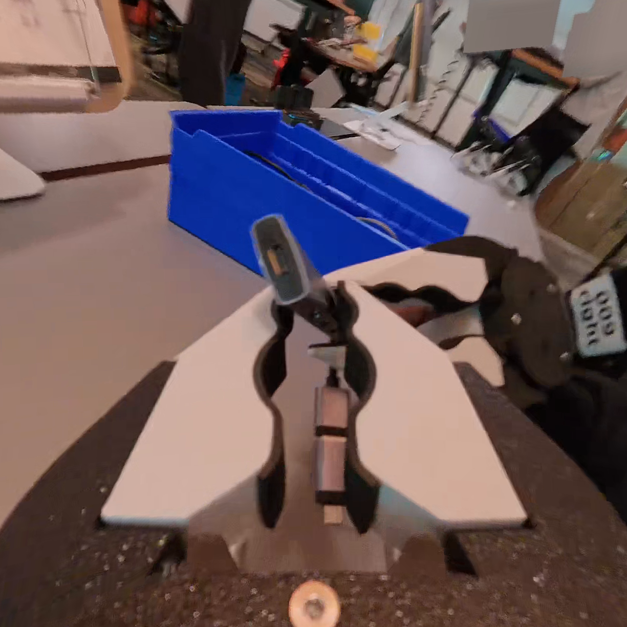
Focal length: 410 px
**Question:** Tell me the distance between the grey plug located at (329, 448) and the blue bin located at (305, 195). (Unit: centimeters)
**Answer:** Somewhere around 23.2 centimeters.

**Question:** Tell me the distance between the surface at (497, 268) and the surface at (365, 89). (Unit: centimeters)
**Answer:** Somewhere around 499.4 centimeters.

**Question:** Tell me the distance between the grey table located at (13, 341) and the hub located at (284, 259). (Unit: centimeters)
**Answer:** Somewhere around 22.8 centimeters.

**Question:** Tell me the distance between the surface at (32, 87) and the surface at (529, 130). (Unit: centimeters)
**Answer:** Somewhere around 298.9 centimeters.

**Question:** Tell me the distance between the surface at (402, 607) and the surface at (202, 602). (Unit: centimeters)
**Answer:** Somewhere around 2.4 centimeters.

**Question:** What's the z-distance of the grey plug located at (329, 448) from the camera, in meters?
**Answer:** 0.176 meters.

